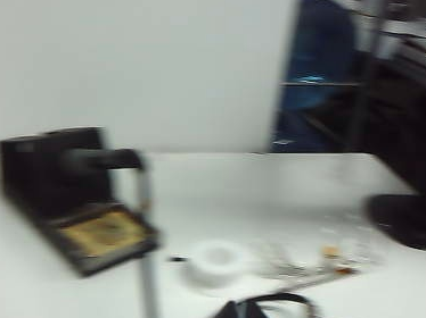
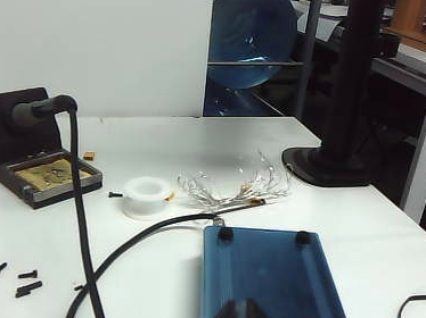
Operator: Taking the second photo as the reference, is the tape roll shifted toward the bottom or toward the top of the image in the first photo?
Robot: toward the bottom
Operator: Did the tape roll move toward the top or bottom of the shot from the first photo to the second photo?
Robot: top
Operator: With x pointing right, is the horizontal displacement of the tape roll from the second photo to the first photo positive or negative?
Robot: positive
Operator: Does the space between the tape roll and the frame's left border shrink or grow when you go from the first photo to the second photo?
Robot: shrink
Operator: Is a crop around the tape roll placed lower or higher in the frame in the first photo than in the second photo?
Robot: lower
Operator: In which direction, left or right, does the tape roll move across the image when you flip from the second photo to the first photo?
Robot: right
